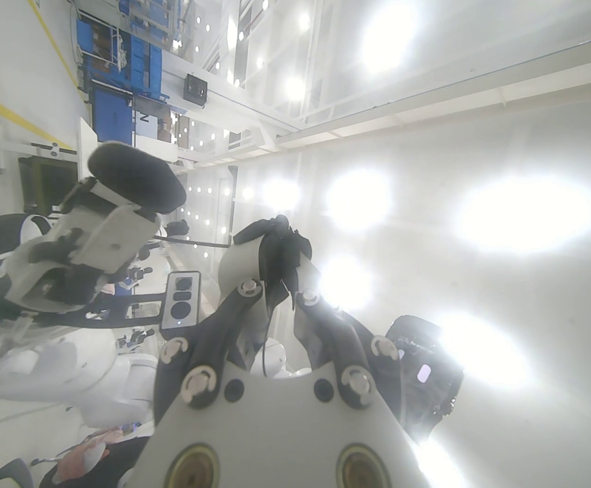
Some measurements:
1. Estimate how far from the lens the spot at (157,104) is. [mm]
5064mm from the camera.
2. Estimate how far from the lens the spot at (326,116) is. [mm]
4842mm from the camera.
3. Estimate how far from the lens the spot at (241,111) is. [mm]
5833mm from the camera.
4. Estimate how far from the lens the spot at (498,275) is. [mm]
2706mm from the camera.
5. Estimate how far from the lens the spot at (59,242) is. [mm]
124mm from the camera.
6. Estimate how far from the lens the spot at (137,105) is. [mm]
4820mm from the camera.
